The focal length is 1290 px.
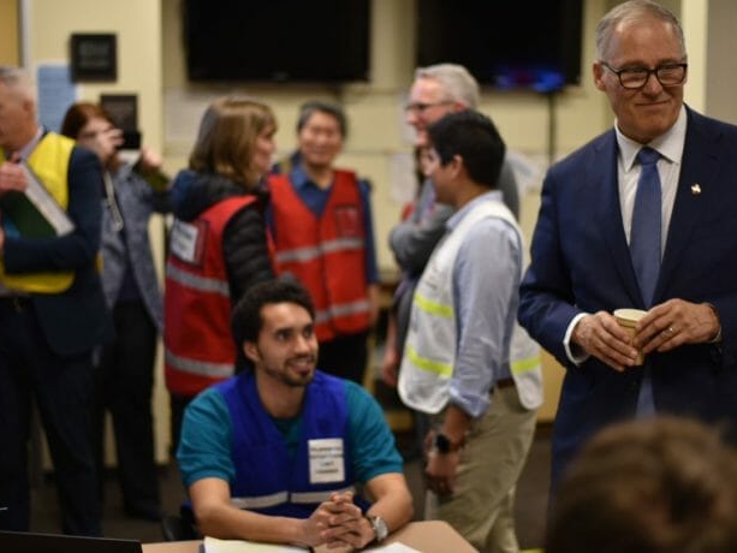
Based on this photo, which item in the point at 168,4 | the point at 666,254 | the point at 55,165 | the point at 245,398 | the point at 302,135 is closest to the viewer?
the point at 666,254

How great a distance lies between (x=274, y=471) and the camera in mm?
3049

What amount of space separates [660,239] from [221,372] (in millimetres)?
2071

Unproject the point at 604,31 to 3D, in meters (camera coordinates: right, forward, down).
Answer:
(0.43, 2.33, -0.44)

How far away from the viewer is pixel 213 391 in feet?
10.3

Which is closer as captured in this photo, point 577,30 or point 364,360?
point 364,360

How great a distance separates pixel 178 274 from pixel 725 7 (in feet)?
6.16

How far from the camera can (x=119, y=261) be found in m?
4.94

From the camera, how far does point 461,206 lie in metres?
3.50

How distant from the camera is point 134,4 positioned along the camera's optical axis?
553cm

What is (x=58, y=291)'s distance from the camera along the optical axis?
407 cm

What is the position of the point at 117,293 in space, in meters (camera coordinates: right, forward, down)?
(-0.96, 4.96, 0.07)

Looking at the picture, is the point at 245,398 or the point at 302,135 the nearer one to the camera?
the point at 245,398

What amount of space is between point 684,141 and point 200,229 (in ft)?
6.60

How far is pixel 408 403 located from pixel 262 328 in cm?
48

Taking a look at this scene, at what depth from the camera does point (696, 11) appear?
3136mm

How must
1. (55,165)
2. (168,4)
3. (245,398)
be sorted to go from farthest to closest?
(168,4) > (55,165) > (245,398)

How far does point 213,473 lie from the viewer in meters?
3.00

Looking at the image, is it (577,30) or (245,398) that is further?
(577,30)

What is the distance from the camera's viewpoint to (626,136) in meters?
2.35

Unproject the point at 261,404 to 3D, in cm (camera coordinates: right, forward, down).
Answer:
(-26, 313, 31)

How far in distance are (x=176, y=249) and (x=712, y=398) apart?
7.32 ft

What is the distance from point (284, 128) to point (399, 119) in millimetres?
599
